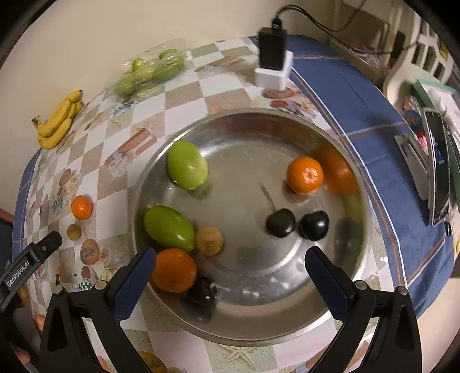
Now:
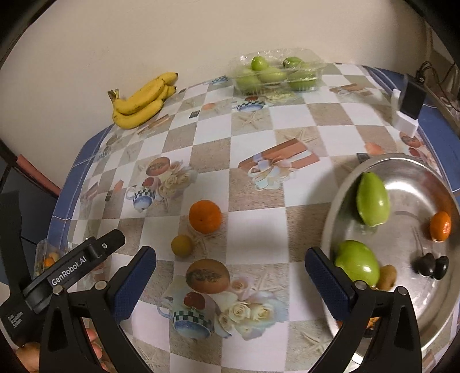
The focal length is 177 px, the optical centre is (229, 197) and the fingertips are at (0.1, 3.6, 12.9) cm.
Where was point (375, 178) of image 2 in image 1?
[185, 144]
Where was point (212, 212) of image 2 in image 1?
[83, 203]
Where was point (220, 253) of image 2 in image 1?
[94, 233]
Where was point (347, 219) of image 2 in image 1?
[166, 189]
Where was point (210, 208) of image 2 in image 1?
[81, 200]
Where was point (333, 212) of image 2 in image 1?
[139, 187]
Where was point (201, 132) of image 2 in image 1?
[89, 142]
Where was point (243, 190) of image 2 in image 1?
[104, 182]
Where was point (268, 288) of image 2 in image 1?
[118, 255]
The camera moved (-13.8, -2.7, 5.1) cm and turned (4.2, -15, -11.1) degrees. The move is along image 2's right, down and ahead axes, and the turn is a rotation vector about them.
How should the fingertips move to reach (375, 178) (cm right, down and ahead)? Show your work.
In image 1: (185, 144)
Lens distortion: too large to triangulate
Estimated depth ≈ 12.9 cm
Right of the camera ≈ 14.5 cm
Down from the camera ≈ -1.9 cm
From the fingertips = (right, down, depth) − fingertips = (14.5, -1.9, 12.9) − (0.1, 3.6, 12.9) = (14.4, -5.5, 0.0) cm
Between the fingers? no
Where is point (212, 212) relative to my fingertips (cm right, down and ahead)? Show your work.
In image 1: (83, 203)
Lens distortion: too large to triangulate
Estimated depth ≈ 18.1 cm
Right of the camera = (x − centre x) × depth ÷ focal length = (212 − 229) × 18.1 ÷ 177 = -1.7 cm
Down from the camera = (y − centre y) × depth ÷ focal length = (212 − 197) × 18.1 ÷ 177 = 1.5 cm
From the fingertips = (right, down, depth) − fingertips = (-1.7, 1.5, 18.1) − (0.1, 3.6, 12.9) = (-1.8, -2.1, 5.2) cm
Between the fingers? no
